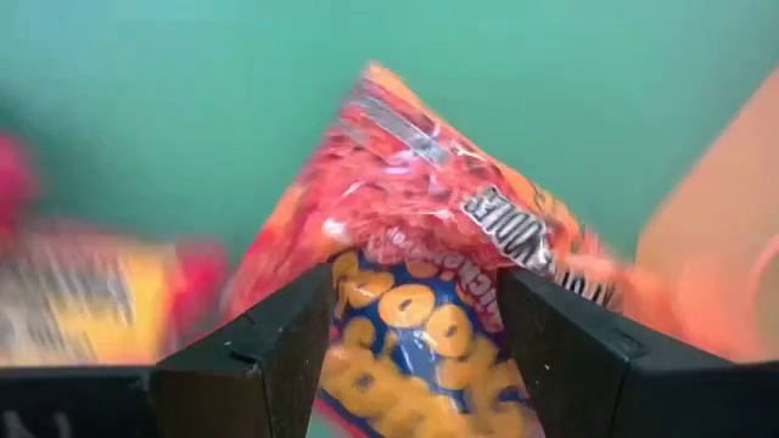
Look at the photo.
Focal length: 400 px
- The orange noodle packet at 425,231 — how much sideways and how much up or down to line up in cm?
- Left by 0.1 centimeters, up by 1.7 centimeters
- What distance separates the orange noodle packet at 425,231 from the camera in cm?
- 10.3 centimeters
